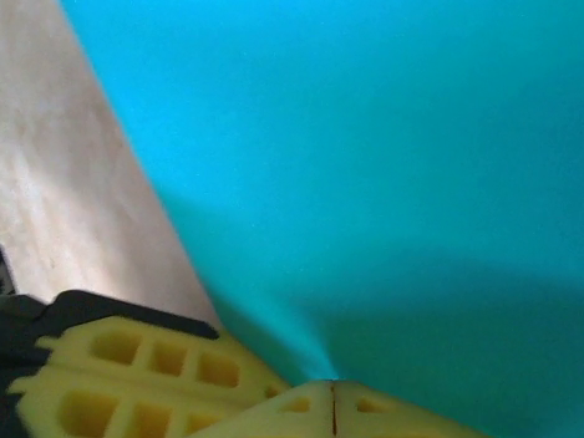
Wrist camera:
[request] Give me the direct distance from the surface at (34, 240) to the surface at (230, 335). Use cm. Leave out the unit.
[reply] 18.4
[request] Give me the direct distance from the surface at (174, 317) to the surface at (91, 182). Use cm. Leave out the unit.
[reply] 8.8
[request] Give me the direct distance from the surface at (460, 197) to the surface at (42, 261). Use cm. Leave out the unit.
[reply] 24.8
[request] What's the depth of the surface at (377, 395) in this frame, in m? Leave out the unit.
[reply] 0.081
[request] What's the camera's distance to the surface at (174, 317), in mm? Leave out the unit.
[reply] 126
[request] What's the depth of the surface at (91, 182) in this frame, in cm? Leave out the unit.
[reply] 19.0
